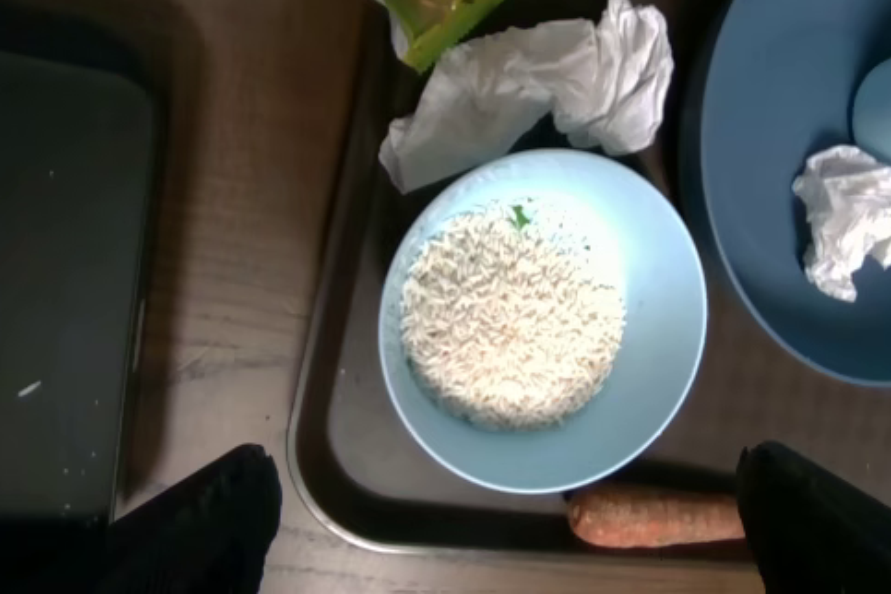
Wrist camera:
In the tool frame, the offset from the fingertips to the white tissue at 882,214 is 16.2 cm right, 2.1 cm down and 16.7 cm forward.
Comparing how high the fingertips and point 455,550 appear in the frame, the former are higher.
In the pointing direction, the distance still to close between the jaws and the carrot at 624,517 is 10.5 cm.
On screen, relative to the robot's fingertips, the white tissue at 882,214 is higher.
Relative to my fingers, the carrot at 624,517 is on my right.
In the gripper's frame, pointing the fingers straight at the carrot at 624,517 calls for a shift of 5.0 cm right and 13.1 cm down.
